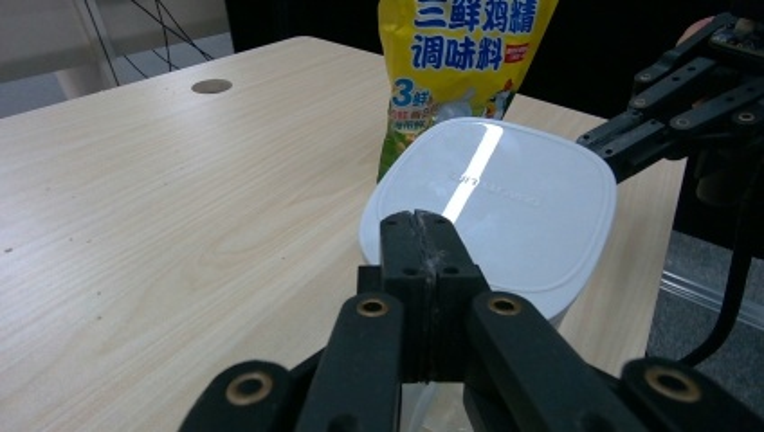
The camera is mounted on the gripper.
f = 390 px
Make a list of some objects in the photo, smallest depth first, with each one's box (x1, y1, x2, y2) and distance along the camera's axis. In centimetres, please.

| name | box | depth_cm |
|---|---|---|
| white plastic container | [359, 117, 616, 430] | 14.3 |
| yellow seasoning bag | [378, 0, 557, 180] | 26.6 |

